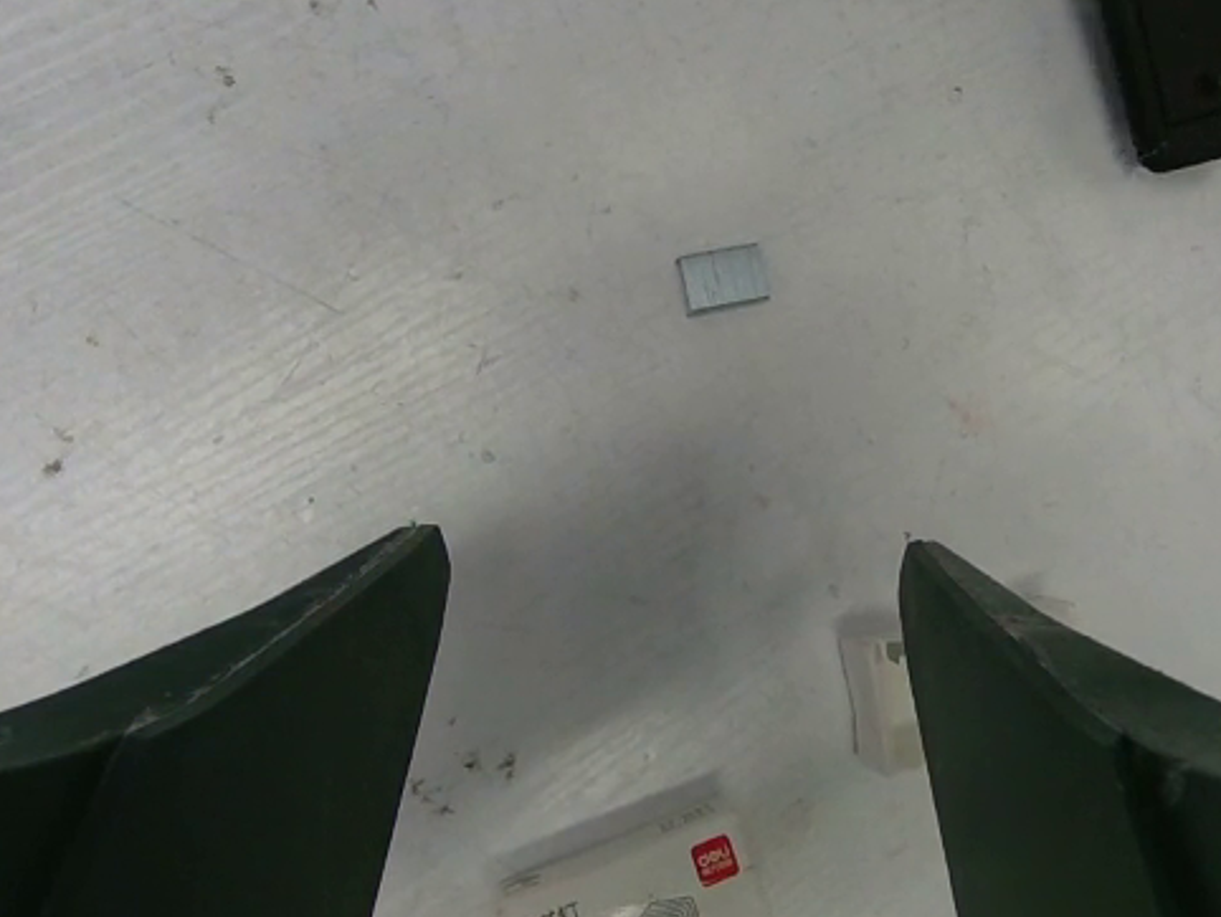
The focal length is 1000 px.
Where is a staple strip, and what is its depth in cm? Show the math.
Position in the image: (723, 282)
Endpoints: (682, 286), (767, 271)
Size in the image = √((767 - 682)² + (286 - 271)²) = 86 px
Actual size ≈ 1.9 cm
Distance = focal length · actual size / size in the image = 1000 · 1.9 / 86 = 22.1 cm
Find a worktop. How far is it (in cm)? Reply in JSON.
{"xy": [279, 130], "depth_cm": 20.4}
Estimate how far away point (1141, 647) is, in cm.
24.7
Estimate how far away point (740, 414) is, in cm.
22.5
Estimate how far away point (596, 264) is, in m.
0.218
